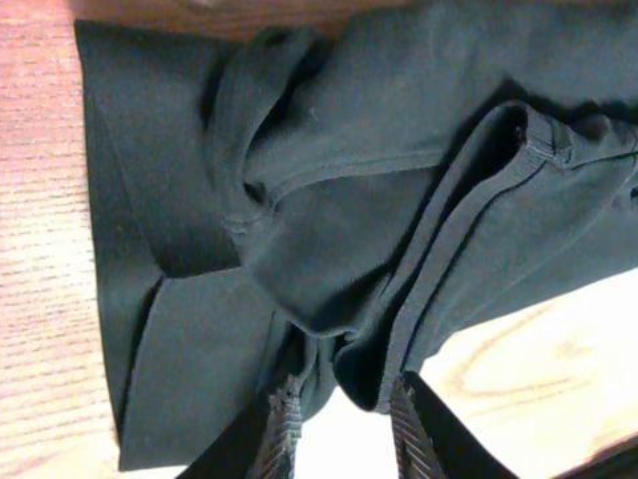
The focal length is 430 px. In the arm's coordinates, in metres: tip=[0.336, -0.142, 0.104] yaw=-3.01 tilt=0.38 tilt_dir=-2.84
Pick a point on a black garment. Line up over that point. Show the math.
Black garment: pixel (356, 159)
Spot straight below the gripper: (255, 231)
Gap right in the picture ≈ 0.045 m
Gap up in the picture ≈ 0.027 m
Picture right, in the arm's axes = (cos(yaw), sin(yaw)) = (cos(-3.01), sin(-3.01)) = (-0.991, -0.131)
Picture up, in the arm's axes = (-sin(yaw), cos(yaw)) = (0.131, -0.991)
Move = gap right × picture right + gap up × picture up = 0.045 × (-0.991, -0.131) + 0.027 × (0.131, -0.991) = (-0.041, -0.033) m
Target = tip + move = (0.336, -0.142) + (-0.041, -0.033) = (0.295, -0.175) m
Length of the move = √((-0.041)² + (-0.033)²) = 0.053 m
Lined up before the move (within 0.02 m)? 0.053 ≥ 0.02, so no
